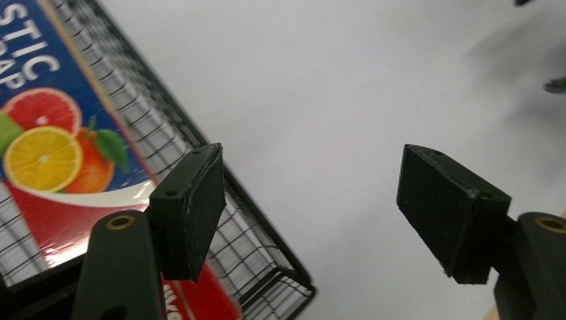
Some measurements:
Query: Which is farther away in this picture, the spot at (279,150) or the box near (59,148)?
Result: spot at (279,150)
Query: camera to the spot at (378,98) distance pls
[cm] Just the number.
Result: 24.0
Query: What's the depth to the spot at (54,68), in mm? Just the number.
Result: 140
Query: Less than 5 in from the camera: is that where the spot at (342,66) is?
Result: no
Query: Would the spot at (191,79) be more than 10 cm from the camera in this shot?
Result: yes
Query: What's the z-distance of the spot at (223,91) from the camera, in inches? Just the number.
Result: 8.6
